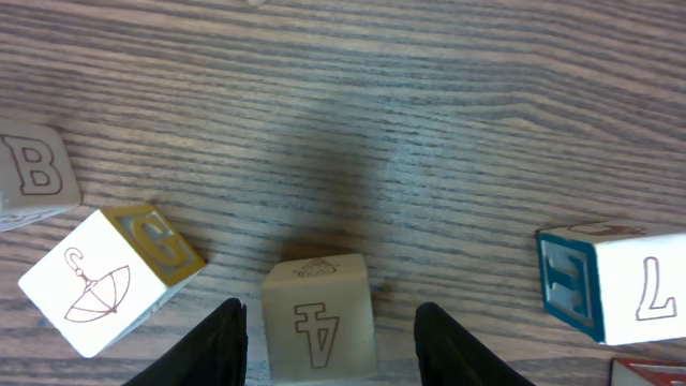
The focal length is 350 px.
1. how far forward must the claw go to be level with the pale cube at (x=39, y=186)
2.6 cm.
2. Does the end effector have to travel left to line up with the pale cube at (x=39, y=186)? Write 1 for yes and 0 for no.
1
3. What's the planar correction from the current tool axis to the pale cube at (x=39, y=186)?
Left 9.4 cm; up 2.8 cm.
